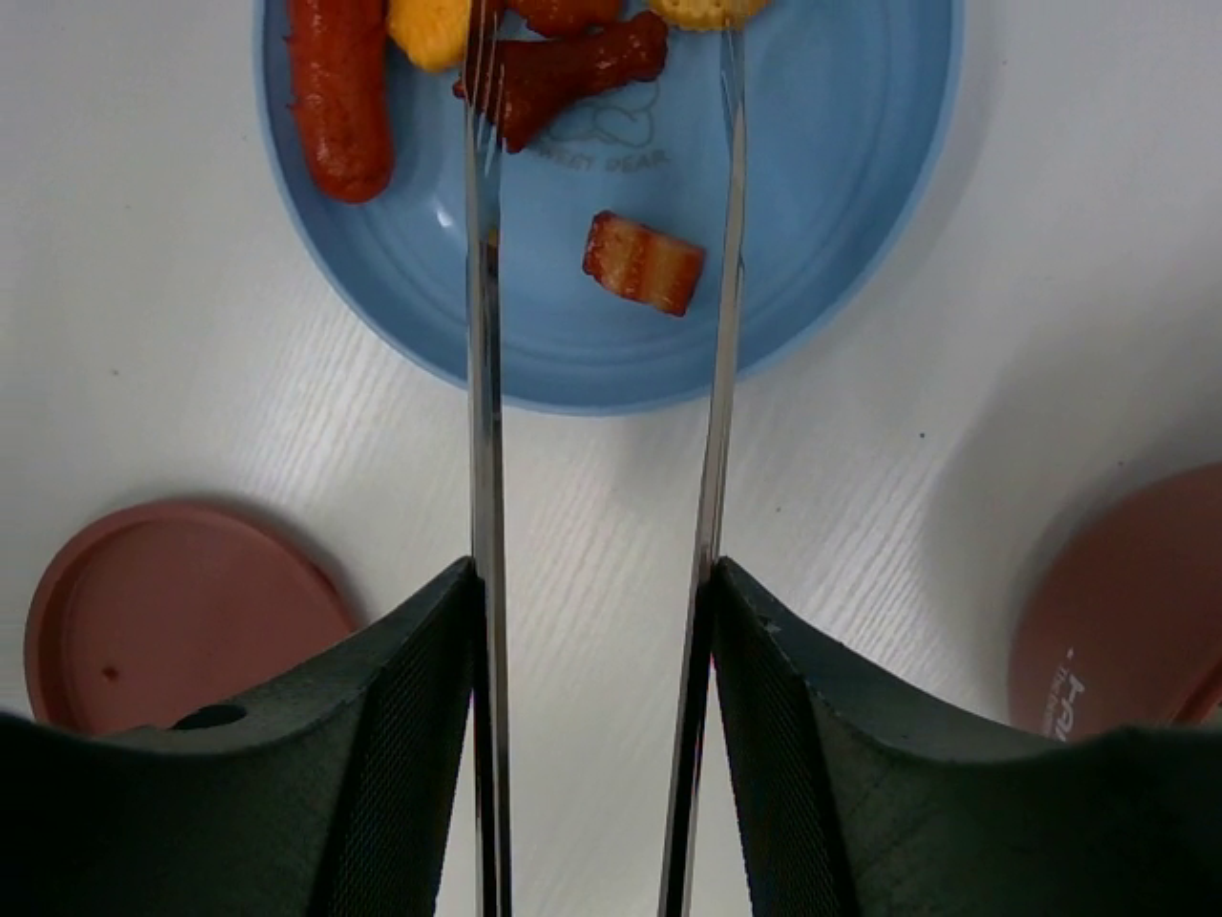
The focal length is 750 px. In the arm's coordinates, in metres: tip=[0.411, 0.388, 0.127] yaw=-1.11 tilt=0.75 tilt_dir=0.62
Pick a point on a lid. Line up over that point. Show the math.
Lid: pixel (180, 602)
Going straight down, the gripper lands at: (640, 484)
Error right in the picture ≈ -0.175 m
Error up in the picture ≈ -0.051 m
Picture right, in the arm's axes = (cos(yaw), sin(yaw)) = (cos(-1.11), sin(-1.11)) = (0.445, -0.896)
Picture up, in the arm's axes = (-sin(yaw), cos(yaw)) = (0.896, 0.445)
Move = error right × picture right + error up × picture up = -0.175 × (0.445, -0.896) + (-0.051) × (0.896, 0.445) = (-0.124, 0.134) m
New position = tip + move = (0.411, 0.388) + (-0.124, 0.134) = (0.287, 0.522) m
Length of the move = √((-0.124)² + 0.134²) = 0.183 m
Lined up already (within 0.02 m)? 0.183 ≥ 0.02, so no
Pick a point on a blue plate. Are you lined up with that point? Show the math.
Blue plate: pixel (850, 77)
Going straight down, the gripper lands at: (640, 484)
Error right in the picture ≈ 0.060 m
Error up in the picture ≈ 0.124 m
Picture right, in the arm's axes = (cos(yaw), sin(yaw)) = (cos(-1.11), sin(-1.11)) = (0.445, -0.896)
Picture up, in the arm's axes = (-sin(yaw), cos(yaw)) = (0.896, 0.445)
Move = error right × picture right + error up × picture up = 0.060 × (0.445, -0.896) + 0.124 × (0.896, 0.445) = (0.138, 0.001) m
New position = tip + move = (0.411, 0.388) + (0.138, 0.001) = (0.549, 0.389) m
Length of the move = √(0.138² + 0.001²) = 0.138 m
Lined up (within 0.02 m)? 0.138 ≥ 0.02, so no
